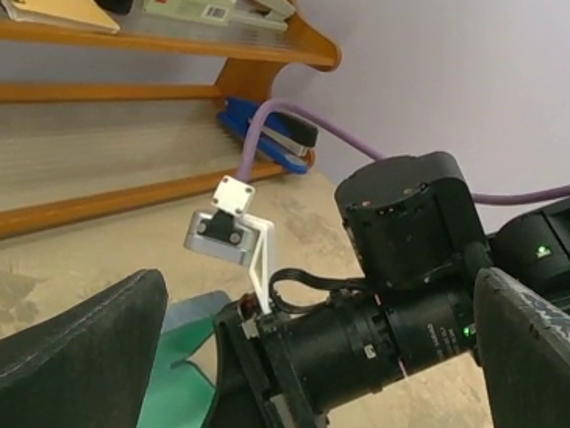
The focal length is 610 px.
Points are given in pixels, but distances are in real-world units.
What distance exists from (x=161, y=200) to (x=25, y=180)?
4.97 inches

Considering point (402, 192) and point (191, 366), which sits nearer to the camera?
point (402, 192)

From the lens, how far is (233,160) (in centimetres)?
77.1

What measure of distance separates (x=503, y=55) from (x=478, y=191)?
17.8 cm

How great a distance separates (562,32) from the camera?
686 mm

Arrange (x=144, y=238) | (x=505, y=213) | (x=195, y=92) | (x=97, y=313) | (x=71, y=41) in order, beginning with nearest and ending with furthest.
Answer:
(x=97, y=313) → (x=71, y=41) → (x=144, y=238) → (x=505, y=213) → (x=195, y=92)

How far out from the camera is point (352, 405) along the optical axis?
0.517 m

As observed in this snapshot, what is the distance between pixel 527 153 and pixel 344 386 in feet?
1.671

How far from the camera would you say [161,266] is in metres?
0.549

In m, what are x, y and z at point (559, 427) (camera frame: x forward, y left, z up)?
(0.090, -0.042, -0.032)

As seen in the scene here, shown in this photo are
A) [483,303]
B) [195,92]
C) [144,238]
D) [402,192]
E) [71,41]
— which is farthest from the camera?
[195,92]

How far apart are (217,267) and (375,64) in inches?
15.96

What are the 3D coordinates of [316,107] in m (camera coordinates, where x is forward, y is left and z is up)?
(0.901, -0.047, 0.160)

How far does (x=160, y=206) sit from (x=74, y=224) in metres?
0.098

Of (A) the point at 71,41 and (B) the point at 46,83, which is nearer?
(A) the point at 71,41

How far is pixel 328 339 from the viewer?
1.108 feet

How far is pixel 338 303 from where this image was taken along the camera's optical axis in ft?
1.148

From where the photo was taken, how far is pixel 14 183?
54.0 cm

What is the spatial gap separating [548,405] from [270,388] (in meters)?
0.260

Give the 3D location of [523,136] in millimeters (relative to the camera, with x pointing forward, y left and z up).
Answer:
(733, -300, 97)

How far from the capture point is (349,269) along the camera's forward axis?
69.6 centimetres

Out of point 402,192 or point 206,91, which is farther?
point 206,91

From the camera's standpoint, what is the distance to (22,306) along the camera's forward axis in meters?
0.444
